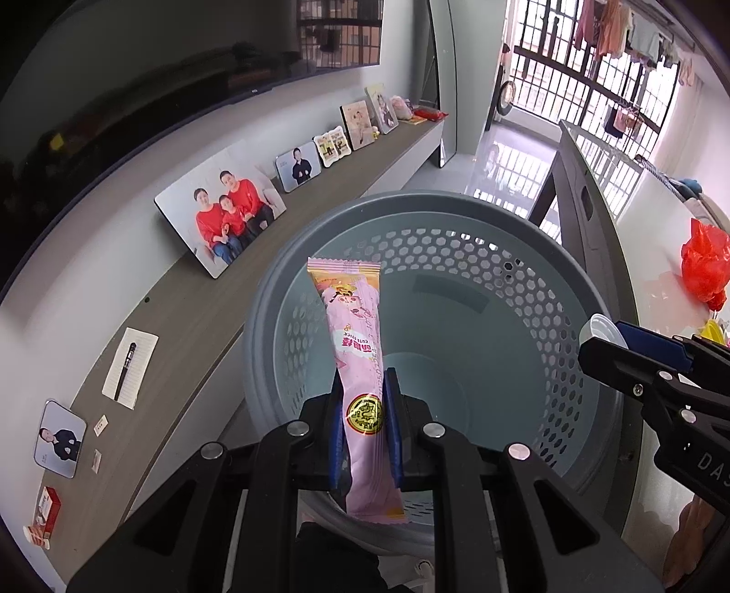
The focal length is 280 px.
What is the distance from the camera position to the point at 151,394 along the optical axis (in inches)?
16.49

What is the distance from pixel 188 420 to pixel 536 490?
0.570 m

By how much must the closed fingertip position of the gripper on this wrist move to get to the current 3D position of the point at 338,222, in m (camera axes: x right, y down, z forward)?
(-0.021, -0.098, 0.076)

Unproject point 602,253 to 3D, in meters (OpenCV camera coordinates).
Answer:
(0.305, -0.067, 0.261)

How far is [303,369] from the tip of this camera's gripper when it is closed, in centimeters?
10.3

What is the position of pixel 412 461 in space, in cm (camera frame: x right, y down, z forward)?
(1.3, 4.3, 6.8)

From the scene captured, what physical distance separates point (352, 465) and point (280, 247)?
2.077ft

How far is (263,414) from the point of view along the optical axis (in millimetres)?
122

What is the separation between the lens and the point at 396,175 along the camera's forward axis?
1.018 m

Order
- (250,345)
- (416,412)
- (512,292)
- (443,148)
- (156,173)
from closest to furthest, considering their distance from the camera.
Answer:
(416,412)
(250,345)
(512,292)
(156,173)
(443,148)

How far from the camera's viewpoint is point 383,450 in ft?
0.293

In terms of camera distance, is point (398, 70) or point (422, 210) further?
point (398, 70)

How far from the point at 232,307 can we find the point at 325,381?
37.9 cm

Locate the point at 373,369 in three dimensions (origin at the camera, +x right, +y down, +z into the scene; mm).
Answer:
(3, 25, 107)

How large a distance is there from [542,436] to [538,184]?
230.0cm

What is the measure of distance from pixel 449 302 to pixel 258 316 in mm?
228

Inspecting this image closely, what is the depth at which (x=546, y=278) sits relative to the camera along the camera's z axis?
0.213 metres

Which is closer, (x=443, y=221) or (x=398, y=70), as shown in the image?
(x=443, y=221)

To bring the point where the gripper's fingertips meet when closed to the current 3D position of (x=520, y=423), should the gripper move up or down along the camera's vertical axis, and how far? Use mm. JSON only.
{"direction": "down", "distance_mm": 82}

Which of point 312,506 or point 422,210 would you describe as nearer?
point 312,506

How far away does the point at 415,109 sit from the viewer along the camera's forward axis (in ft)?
4.217

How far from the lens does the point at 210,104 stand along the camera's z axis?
0.408 meters

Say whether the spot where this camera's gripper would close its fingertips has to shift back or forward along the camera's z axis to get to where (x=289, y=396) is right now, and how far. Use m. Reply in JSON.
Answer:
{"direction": "forward", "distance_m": 0.034}

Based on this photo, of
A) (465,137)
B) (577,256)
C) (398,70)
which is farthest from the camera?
(465,137)

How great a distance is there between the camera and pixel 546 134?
8.188 feet

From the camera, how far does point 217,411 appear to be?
1.693 feet

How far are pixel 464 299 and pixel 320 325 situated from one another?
16.3 centimetres
